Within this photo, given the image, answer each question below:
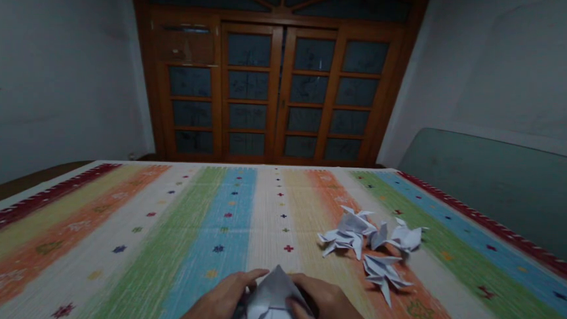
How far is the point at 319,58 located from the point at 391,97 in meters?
0.962

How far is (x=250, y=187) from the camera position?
72.4 cm

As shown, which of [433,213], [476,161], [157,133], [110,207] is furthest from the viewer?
[157,133]

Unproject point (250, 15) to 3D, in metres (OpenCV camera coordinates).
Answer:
(-0.283, -1.633, 1.550)

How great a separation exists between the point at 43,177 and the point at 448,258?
4.160 feet

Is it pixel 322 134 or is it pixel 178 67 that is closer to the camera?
pixel 178 67

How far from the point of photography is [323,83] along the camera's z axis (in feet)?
6.744

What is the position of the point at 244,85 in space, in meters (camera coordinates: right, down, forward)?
(-0.404, -1.020, 1.987)

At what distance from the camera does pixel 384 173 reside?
96.8cm

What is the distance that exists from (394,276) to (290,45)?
2.175 meters

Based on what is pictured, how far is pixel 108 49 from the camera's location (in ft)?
5.388

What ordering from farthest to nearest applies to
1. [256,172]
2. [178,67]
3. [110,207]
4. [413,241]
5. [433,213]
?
[178,67], [256,172], [433,213], [110,207], [413,241]

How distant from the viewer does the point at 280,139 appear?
2.369 m

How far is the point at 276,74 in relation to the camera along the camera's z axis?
1.916 metres

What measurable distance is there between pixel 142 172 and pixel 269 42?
6.048 feet

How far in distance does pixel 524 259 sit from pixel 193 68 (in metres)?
2.434

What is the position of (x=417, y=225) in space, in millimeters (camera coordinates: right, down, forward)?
(371, 237, 612)

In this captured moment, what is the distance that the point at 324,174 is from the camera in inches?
34.88

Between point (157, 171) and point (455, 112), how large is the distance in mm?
2091

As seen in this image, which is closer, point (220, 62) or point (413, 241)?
point (413, 241)

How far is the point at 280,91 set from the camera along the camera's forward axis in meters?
2.035

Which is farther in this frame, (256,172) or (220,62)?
(220,62)

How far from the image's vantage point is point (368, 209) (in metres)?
0.660
